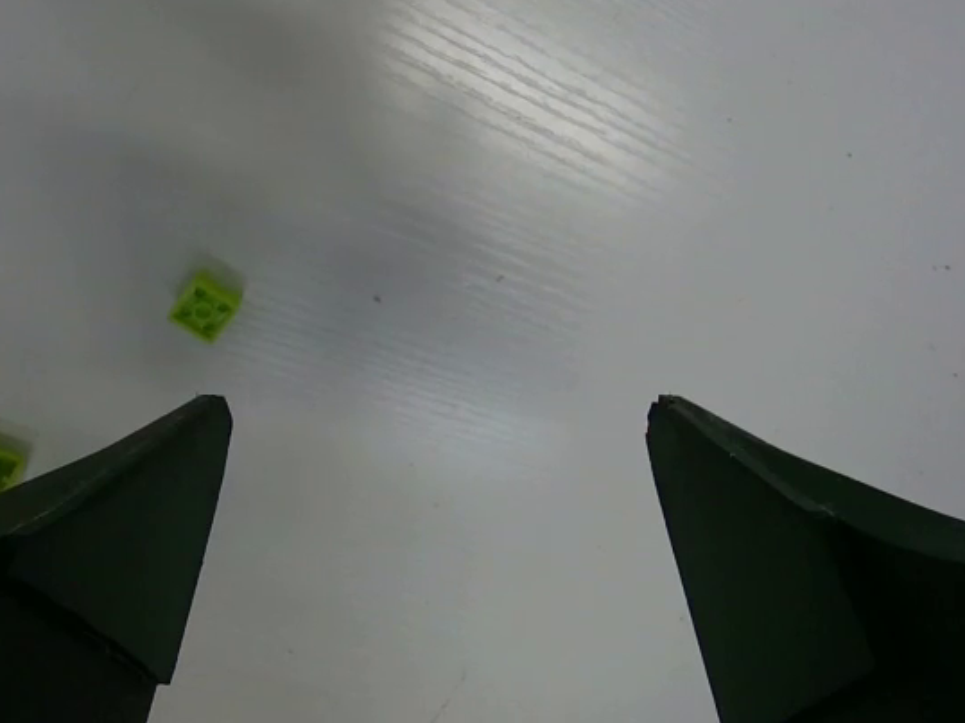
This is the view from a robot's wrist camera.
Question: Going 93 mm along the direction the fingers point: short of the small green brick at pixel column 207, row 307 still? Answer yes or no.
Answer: no

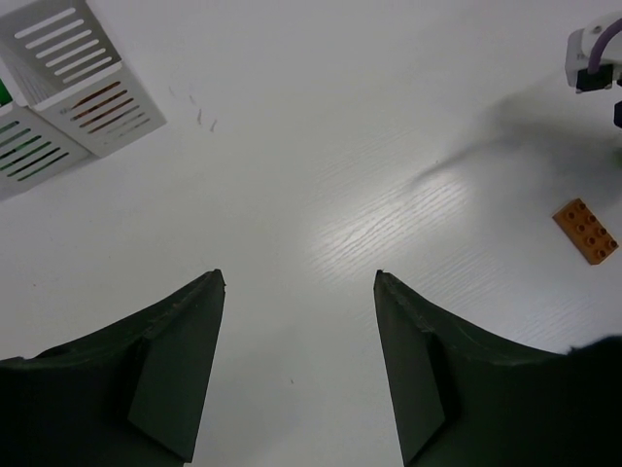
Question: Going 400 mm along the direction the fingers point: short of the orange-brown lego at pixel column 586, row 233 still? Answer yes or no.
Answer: no

